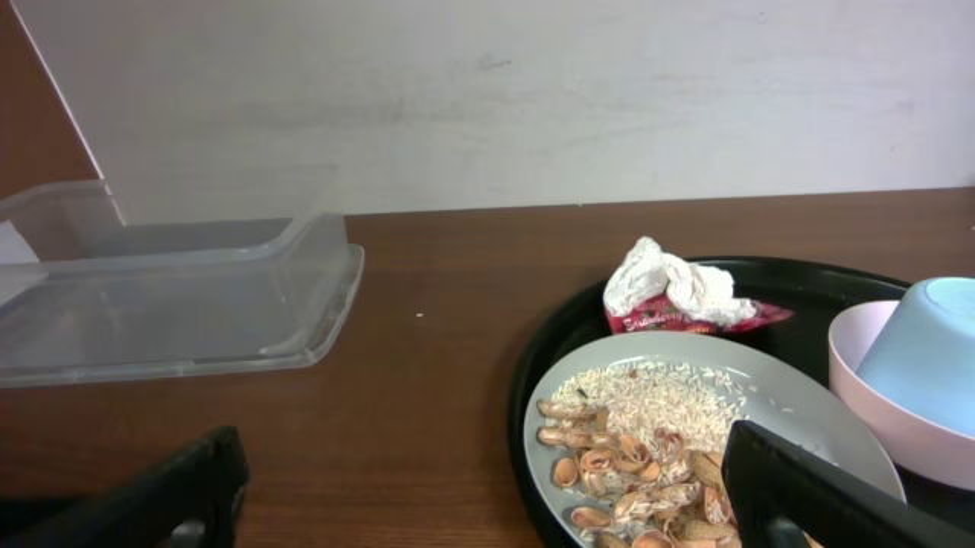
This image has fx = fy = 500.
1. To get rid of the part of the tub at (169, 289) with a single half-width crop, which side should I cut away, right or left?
Left
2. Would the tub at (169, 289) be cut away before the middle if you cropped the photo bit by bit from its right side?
No
